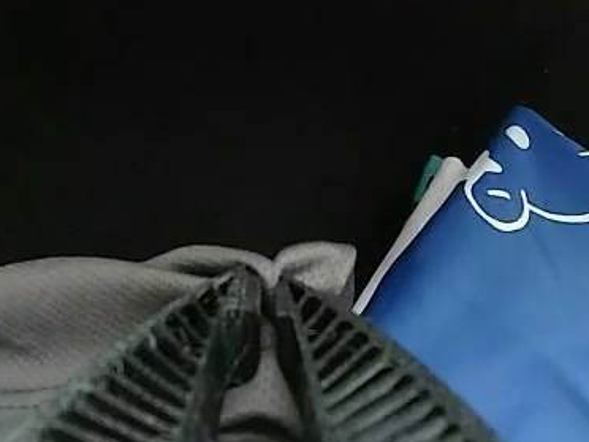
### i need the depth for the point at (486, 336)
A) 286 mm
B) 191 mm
A

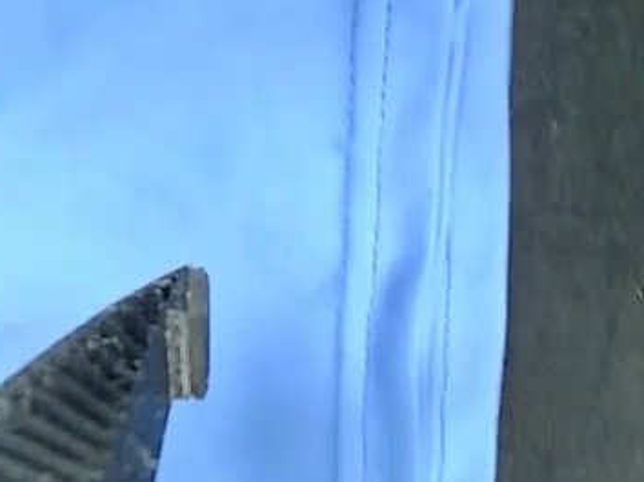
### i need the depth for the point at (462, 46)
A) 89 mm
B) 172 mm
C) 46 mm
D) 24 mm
B

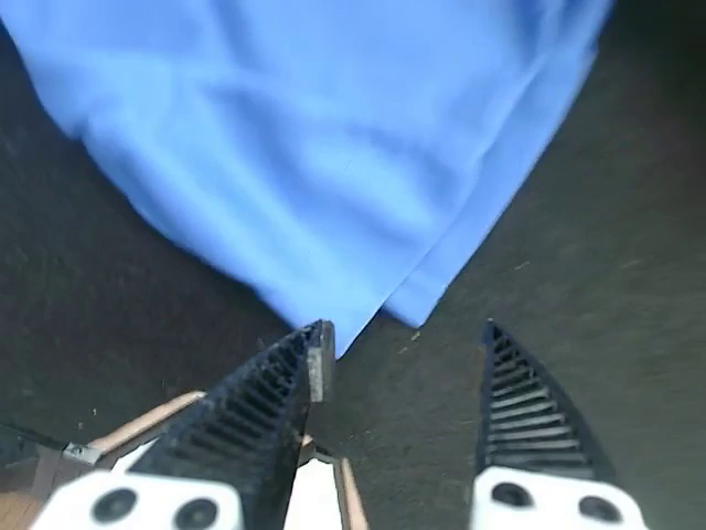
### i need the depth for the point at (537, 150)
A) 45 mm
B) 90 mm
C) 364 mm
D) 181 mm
D

